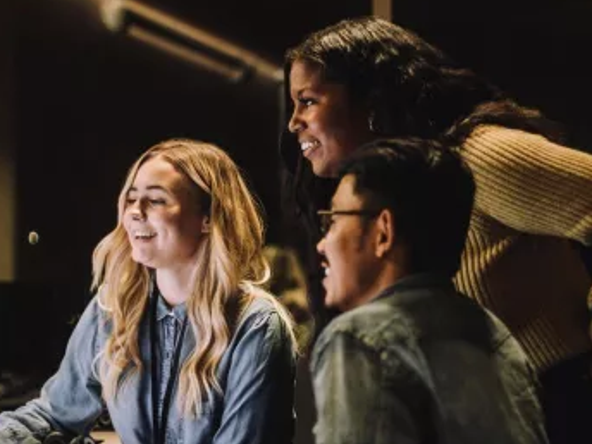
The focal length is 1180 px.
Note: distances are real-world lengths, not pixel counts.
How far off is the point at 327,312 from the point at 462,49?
165 centimetres

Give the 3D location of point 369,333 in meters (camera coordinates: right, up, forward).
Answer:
(0.09, -0.14, 1.45)

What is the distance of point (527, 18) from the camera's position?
4359mm

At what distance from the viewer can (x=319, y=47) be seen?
2074 mm

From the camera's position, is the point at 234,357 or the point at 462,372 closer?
the point at 462,372

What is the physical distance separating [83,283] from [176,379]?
1591 millimetres

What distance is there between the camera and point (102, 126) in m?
3.98

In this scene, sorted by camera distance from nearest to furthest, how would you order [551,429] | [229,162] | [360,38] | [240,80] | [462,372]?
[462,372] < [551,429] < [360,38] < [229,162] < [240,80]

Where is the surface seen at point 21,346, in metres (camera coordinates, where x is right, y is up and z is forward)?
(-0.75, -0.34, 3.22)

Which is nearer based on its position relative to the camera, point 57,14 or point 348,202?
point 348,202

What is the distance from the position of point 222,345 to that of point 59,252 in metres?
1.76

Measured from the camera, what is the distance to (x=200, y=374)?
2.34 m

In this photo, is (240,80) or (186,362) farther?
(240,80)

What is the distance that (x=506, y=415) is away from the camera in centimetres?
146

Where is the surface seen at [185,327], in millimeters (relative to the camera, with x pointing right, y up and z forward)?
(-228, -218, 2430)

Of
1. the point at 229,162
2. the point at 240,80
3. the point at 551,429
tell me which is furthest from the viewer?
the point at 240,80

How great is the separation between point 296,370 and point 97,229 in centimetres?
153

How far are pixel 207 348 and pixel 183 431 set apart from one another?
17cm

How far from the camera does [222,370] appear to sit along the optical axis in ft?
7.69

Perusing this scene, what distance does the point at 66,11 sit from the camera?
406 cm

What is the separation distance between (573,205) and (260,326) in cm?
81

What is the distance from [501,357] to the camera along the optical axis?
152cm

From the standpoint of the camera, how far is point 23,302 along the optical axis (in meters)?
3.24
